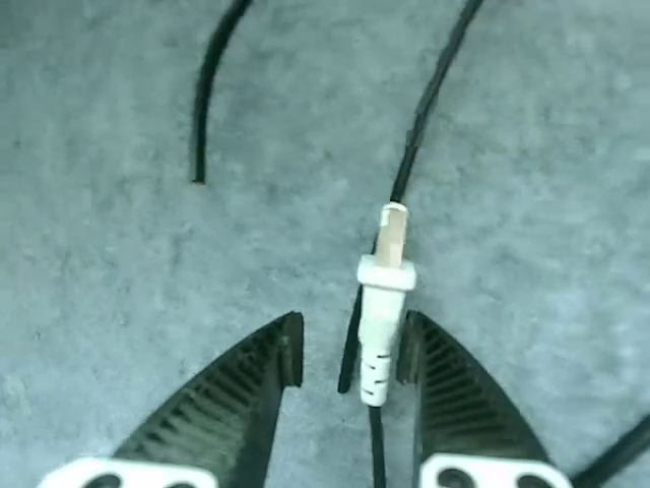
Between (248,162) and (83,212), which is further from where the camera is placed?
(83,212)

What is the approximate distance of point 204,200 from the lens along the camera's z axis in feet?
0.529

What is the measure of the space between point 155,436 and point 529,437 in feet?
0.225

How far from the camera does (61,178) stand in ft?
0.625

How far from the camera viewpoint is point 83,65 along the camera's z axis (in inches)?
7.13

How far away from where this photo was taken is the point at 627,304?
111mm

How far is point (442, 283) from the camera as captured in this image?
0.129 meters

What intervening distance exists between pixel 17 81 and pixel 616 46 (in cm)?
22.6

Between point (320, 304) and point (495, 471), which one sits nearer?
point (495, 471)

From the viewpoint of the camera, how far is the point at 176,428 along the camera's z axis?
0.086 m

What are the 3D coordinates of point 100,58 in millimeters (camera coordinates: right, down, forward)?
(-91, -72, 177)

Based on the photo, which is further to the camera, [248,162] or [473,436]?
[248,162]

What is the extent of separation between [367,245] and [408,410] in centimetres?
5.0

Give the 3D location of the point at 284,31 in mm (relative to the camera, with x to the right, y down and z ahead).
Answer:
(-16, -67, 144)

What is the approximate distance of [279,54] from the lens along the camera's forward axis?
14.5 centimetres

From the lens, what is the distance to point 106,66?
6.93 inches

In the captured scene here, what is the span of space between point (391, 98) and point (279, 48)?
41mm
